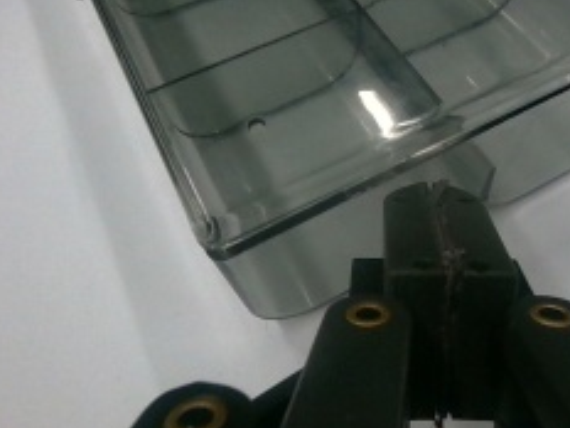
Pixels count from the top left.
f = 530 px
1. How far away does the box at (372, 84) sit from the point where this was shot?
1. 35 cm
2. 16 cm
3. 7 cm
2
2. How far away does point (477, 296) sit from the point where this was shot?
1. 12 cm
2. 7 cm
2
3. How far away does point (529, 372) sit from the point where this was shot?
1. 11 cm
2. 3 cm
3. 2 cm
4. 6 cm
4
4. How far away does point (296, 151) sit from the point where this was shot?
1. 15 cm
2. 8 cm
1
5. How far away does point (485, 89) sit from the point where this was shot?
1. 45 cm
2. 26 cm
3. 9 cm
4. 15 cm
4
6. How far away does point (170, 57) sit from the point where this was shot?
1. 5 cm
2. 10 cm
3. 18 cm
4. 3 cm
3
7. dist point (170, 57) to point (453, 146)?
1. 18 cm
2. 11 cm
2
